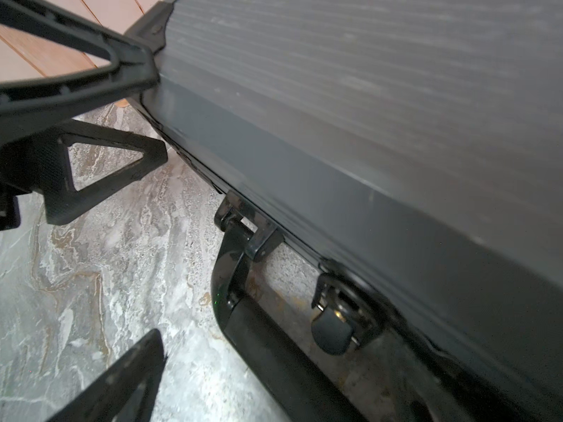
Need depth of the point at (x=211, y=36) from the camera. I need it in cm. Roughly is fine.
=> 10 centimetres
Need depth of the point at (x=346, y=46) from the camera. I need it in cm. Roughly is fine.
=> 7 centimetres
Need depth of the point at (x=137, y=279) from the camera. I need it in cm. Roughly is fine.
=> 18 centimetres
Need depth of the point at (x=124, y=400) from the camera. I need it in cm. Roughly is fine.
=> 7 centimetres
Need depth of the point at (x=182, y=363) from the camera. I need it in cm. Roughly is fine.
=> 15 centimetres
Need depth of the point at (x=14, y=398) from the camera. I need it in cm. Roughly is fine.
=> 17 centimetres
